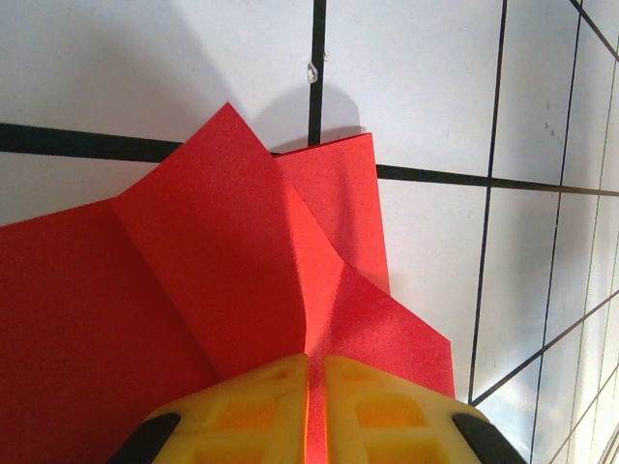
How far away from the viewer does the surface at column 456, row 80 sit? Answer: Along the camera's viewing axis, the surface at column 456, row 80 is 13.2 centimeters out.
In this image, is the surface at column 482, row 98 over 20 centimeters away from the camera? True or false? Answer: false
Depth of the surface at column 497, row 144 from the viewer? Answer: Looking through the camera, the surface at column 497, row 144 is about 16.0 centimeters away.
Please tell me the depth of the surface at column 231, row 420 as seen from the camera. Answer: The surface at column 231, row 420 appears at a camera distance of 6.8 centimeters.
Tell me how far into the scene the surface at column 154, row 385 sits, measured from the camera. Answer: The surface at column 154, row 385 sits 7.0 centimeters from the camera.
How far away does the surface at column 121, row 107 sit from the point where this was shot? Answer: The surface at column 121, row 107 appears at a camera distance of 6.2 centimeters.
